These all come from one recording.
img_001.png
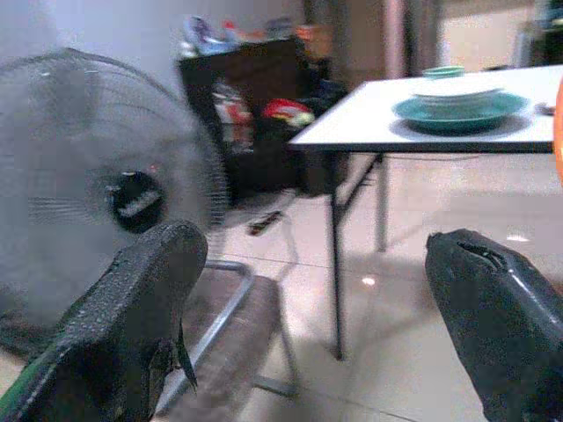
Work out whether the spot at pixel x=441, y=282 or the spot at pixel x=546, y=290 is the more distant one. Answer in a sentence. The spot at pixel x=441, y=282 is farther.
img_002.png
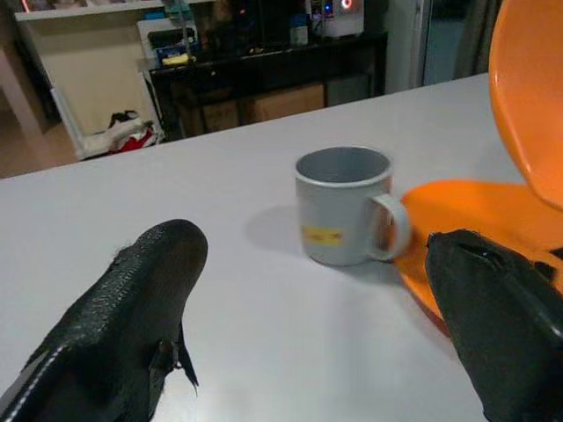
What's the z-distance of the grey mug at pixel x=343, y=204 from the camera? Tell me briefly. Looks like 273 millimeters.
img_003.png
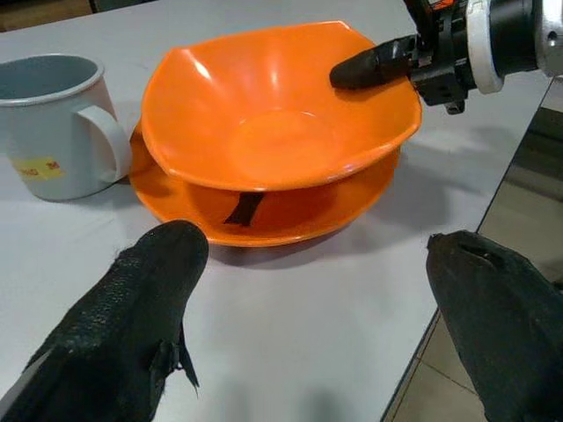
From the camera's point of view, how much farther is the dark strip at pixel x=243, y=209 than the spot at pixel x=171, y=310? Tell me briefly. Close to 183 millimeters.
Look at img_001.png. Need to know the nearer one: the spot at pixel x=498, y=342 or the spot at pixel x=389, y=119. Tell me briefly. Looks like the spot at pixel x=498, y=342.
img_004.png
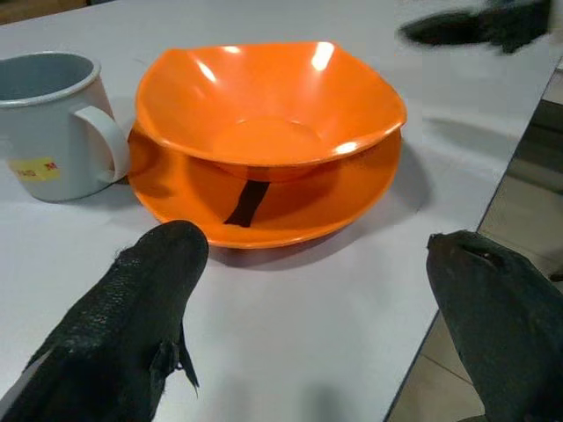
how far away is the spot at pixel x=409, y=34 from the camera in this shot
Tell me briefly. Somewhere near 272 millimeters.
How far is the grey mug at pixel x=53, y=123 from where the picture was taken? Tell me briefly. Around 223 millimeters.
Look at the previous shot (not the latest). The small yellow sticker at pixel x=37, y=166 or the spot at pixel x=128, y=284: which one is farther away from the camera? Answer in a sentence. The small yellow sticker at pixel x=37, y=166 is farther.
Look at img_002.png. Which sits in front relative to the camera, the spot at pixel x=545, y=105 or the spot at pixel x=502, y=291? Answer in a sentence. The spot at pixel x=502, y=291 is in front.
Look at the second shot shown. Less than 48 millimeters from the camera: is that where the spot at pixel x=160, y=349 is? nope
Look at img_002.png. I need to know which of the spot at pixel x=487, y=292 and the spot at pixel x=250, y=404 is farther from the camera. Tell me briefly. The spot at pixel x=250, y=404, by depth.
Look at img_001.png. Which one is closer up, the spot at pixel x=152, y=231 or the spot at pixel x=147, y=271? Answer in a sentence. The nearer one is the spot at pixel x=147, y=271.
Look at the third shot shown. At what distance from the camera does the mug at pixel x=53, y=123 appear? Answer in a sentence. The camera is 228 millimeters from the mug at pixel x=53, y=123.
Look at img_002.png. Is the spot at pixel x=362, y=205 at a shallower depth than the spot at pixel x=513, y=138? nope
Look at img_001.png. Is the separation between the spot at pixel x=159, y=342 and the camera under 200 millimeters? yep
